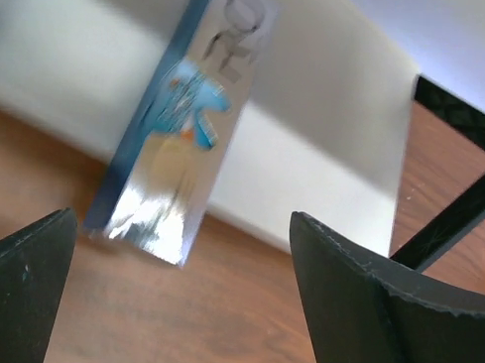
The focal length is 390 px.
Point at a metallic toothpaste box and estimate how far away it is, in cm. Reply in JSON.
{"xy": [153, 194], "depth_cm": 19.1}
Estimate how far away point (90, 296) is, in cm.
23.4
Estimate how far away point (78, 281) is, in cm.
23.2
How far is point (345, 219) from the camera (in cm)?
31.7
